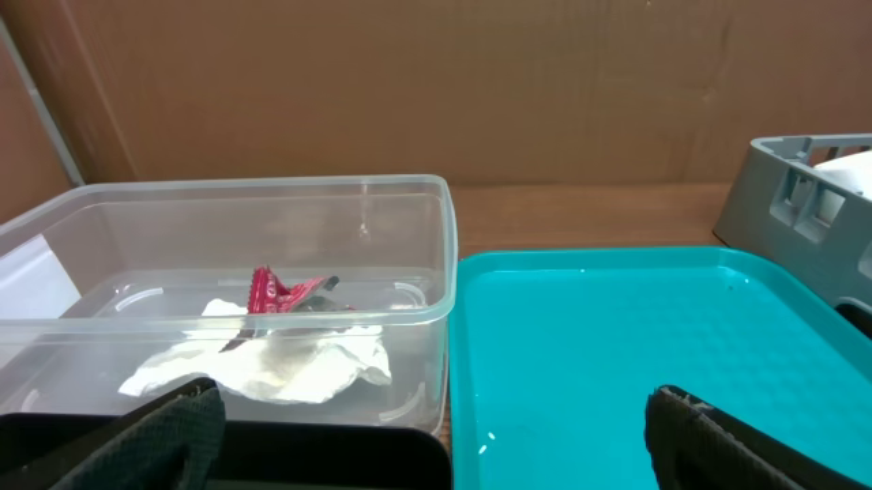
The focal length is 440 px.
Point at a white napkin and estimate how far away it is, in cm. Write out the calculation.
Location: (279, 369)
Edge pixels: (137, 369), (387, 363)
Size in pixels = √((387 - 137)² + (369 - 363)²) = 250 px
Actual size ≈ 14.3 cm
Distance from the camera = focal length · actual size / size in pixels = 440 · 14.3 / 250 = 25.2 cm
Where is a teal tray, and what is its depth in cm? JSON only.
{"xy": [589, 325], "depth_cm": 35.8}
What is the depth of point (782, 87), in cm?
54.4
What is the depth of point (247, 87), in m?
0.559
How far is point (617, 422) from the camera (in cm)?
28.0
